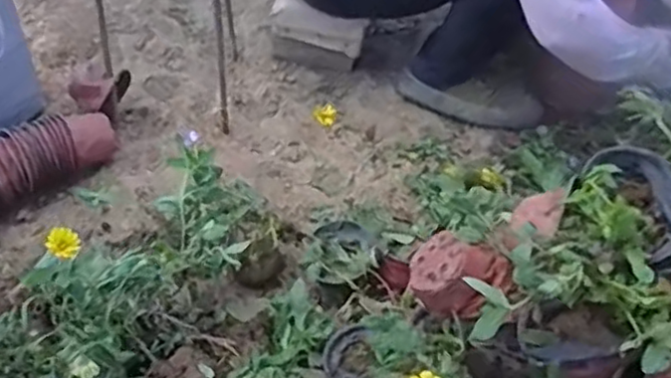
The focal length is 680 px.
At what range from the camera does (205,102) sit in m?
1.257

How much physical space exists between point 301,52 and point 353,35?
10.7 centimetres

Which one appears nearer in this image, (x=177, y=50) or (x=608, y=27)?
(x=608, y=27)

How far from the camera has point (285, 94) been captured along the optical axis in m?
1.259

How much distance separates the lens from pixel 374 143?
116.9 centimetres

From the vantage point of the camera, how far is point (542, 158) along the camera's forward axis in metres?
1.154

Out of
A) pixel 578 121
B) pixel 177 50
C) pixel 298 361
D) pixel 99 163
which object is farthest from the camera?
pixel 177 50

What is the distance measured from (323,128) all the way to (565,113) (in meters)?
0.421

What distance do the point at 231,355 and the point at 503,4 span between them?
0.680 meters

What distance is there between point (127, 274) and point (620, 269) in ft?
1.539

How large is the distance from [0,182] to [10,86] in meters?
0.250

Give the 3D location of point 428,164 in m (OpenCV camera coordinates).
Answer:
(0.148, -0.038, 1.135)

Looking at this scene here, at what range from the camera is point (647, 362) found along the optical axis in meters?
0.584

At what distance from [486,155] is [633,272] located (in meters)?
0.600

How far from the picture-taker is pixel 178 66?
51.89 inches

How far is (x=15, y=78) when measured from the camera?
112.1 centimetres

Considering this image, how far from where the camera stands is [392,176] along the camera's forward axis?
1114mm

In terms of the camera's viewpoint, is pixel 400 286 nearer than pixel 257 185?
Yes

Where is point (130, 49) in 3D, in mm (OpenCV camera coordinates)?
(-413, -279, 1339)

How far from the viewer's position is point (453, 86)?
4.053 feet

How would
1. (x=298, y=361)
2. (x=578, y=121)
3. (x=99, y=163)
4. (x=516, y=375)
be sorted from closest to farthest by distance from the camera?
(x=516, y=375)
(x=298, y=361)
(x=99, y=163)
(x=578, y=121)

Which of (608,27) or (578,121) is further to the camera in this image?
(578,121)

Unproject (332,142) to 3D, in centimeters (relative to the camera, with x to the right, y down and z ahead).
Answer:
(-1.0, -7.8, 116.9)
